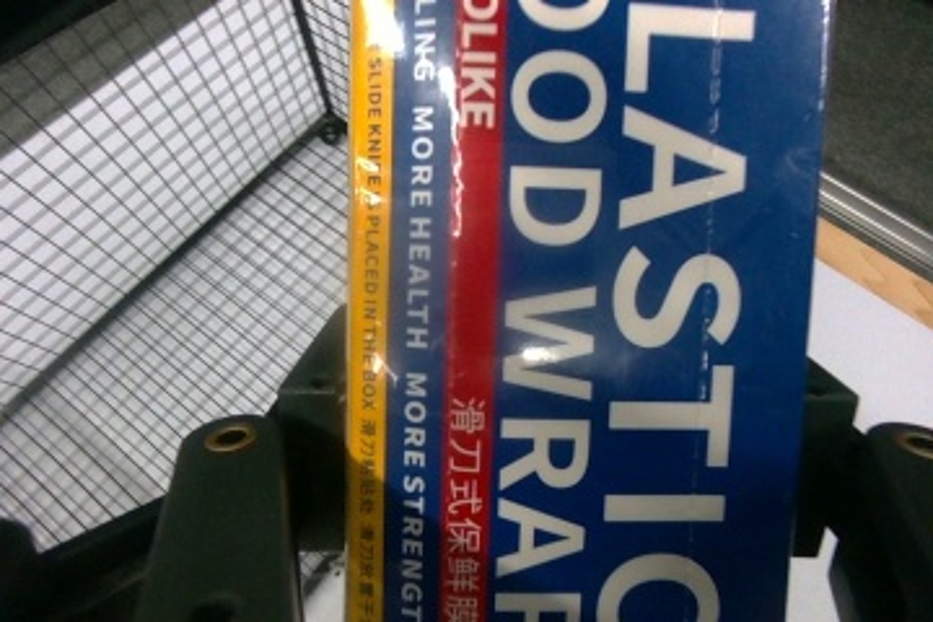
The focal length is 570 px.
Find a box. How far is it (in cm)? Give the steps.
Position in the image: (587, 149)
Edges: (351, 308), (807, 311)
Apparent size = sqrt((807 - 351)^2 + (311 - 308)^2) = 456 px
Physical size: about 4.5 cm
Depth = focal length * physical size / apparent size = 570 * 4.5 / 456 = 5.6 cm
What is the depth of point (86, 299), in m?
0.331
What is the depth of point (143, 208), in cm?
33.0
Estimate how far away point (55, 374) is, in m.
0.332
